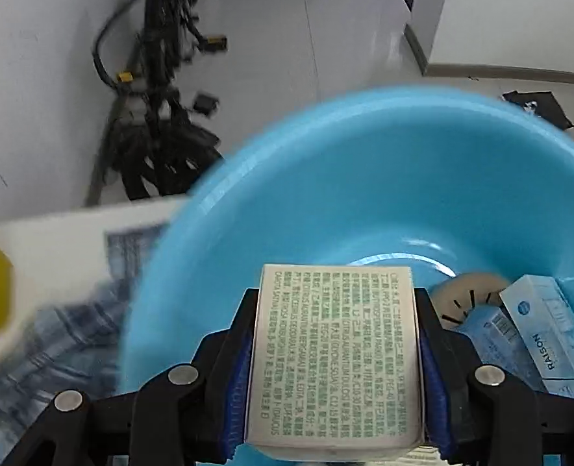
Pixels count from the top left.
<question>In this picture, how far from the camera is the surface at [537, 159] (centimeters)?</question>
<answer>19.5</answer>
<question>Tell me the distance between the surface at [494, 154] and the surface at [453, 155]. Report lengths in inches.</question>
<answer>1.0</answer>
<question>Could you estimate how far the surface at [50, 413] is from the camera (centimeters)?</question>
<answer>6.7</answer>
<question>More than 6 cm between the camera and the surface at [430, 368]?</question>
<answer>Yes</answer>
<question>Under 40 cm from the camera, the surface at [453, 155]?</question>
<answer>Yes</answer>
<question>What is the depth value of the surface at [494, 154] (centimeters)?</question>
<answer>20.3</answer>
